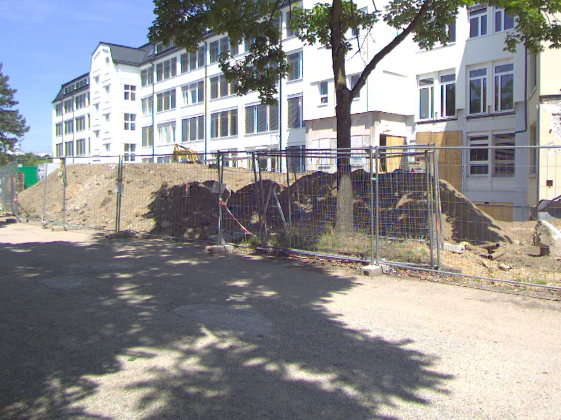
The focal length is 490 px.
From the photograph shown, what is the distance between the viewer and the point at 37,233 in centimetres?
1221

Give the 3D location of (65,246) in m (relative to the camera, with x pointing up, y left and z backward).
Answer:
(-0.71, 4.43, -10.21)

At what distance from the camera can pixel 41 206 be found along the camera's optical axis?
695 inches

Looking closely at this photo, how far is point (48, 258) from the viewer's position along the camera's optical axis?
867 cm

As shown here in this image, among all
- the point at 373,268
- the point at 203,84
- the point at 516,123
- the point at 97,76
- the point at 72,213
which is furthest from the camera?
the point at 97,76

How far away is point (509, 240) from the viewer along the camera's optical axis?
42.1ft

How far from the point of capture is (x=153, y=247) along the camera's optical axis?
394 inches

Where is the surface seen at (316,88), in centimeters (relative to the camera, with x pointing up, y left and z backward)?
(886, -278, -3689)

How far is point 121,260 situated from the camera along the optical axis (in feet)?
28.2

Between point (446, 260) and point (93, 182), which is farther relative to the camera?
point (93, 182)

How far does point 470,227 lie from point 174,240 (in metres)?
7.58

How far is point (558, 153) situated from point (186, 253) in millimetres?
20192

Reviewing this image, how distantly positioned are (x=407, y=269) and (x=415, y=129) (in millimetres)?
28157

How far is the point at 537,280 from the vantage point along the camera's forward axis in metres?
6.74

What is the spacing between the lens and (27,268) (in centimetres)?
788

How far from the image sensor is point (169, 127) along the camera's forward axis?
62215 mm

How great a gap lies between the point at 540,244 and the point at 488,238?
174 centimetres

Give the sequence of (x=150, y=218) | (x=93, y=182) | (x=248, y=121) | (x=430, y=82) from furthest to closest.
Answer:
(x=248, y=121), (x=430, y=82), (x=93, y=182), (x=150, y=218)

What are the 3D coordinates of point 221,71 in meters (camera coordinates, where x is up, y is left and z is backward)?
(3.69, 1.65, -13.46)

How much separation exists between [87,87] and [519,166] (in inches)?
2482

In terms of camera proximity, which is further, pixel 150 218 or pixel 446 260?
pixel 150 218

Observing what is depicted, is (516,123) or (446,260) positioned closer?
(446,260)

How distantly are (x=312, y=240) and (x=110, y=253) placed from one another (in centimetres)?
384
